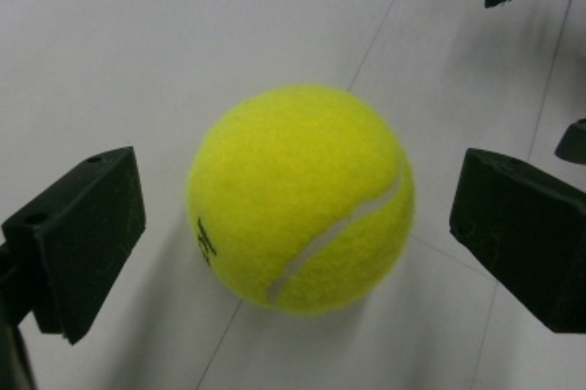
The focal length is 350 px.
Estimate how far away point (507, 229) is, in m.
0.08
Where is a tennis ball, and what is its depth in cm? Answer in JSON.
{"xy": [300, 199], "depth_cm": 7.7}
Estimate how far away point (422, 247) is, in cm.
14.7
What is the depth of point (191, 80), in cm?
15.2
